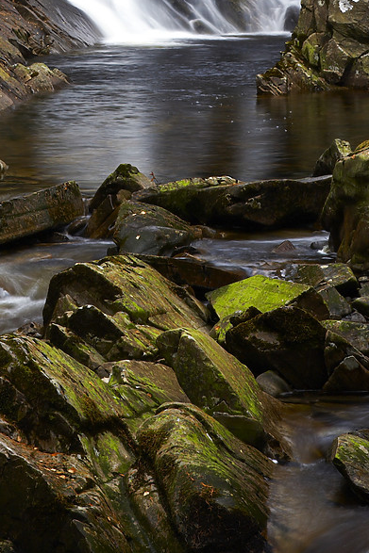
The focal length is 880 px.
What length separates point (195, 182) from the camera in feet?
32.2

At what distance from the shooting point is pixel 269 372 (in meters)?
6.05

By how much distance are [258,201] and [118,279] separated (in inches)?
137

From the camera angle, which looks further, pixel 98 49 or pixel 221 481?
pixel 98 49

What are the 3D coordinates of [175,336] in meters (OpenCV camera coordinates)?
(-0.06, 0.37, 5.46)

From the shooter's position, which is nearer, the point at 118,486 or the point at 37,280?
the point at 118,486

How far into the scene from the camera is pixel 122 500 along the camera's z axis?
4.33 metres

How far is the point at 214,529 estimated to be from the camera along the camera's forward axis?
4.33m

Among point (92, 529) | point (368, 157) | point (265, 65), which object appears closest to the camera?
point (92, 529)

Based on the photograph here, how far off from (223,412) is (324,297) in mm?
1896

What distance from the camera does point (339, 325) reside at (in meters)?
6.51

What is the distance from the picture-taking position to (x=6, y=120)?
50.2 feet

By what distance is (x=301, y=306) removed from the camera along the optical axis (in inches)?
251

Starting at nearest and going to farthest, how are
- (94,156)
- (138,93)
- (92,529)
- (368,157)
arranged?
(92,529) < (368,157) < (94,156) < (138,93)

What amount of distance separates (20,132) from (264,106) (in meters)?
5.61

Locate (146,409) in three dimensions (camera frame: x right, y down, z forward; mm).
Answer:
(-212, 729, 4905)

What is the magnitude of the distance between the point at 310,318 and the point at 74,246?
143 inches

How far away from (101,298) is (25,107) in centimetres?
1118

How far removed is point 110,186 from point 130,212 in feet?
3.58

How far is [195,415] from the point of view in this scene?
4.81 m

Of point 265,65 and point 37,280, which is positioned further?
point 265,65

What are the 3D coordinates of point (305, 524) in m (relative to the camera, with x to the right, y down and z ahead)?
(0.61, 1.26, 4.65)

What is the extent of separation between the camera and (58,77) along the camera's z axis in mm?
18957
